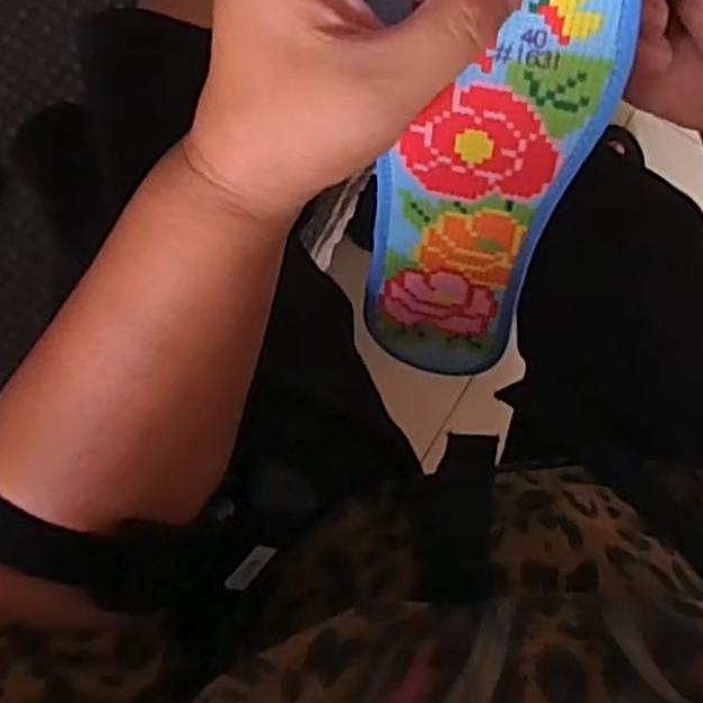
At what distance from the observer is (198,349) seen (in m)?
0.272

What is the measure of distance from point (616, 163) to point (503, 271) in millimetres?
271

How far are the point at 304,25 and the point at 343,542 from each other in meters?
0.253

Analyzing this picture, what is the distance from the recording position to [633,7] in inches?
8.28

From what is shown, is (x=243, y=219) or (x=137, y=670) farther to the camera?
(x=137, y=670)

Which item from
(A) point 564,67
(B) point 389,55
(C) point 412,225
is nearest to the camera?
(B) point 389,55

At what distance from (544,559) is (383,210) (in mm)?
163

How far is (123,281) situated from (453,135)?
0.116 metres

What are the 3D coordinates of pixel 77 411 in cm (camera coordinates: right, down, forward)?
(-9.0, 1.9, 27.4)

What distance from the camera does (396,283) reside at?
1.052ft

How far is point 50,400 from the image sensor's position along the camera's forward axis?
10.98 inches

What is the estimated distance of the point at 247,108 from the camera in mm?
229

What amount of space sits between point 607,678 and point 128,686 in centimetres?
16.1

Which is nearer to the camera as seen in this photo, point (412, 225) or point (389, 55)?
point (389, 55)

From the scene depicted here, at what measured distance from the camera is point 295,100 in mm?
218

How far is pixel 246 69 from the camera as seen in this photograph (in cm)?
22.3

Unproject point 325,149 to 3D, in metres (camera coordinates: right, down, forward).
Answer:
(-0.007, -0.056, 0.221)

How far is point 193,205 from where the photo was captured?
252 mm

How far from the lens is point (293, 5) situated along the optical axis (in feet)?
0.672

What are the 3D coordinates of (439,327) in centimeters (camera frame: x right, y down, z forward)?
(3.6, -1.0, 33.5)

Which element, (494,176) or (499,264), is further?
(499,264)

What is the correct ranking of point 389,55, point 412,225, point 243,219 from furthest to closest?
point 412,225 > point 243,219 > point 389,55

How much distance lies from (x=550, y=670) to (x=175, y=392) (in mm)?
147
